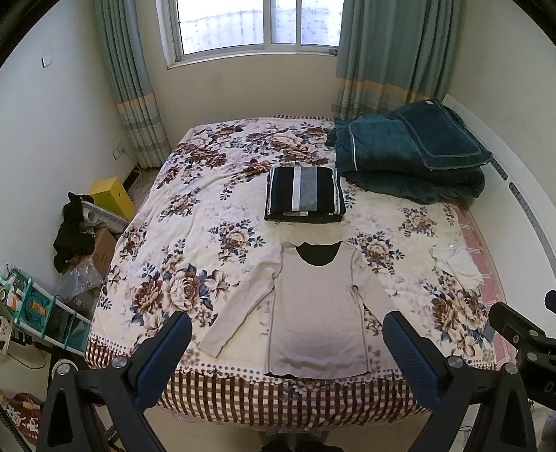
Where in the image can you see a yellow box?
column 109, row 197
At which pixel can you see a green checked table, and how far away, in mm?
Not visible
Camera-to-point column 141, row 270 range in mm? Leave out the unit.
829
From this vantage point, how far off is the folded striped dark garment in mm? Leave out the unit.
904
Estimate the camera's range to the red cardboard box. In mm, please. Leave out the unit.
Red cardboard box not found
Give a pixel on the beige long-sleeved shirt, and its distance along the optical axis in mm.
column 315, row 309, 730 millimeters
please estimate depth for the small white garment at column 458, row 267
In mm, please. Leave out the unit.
793
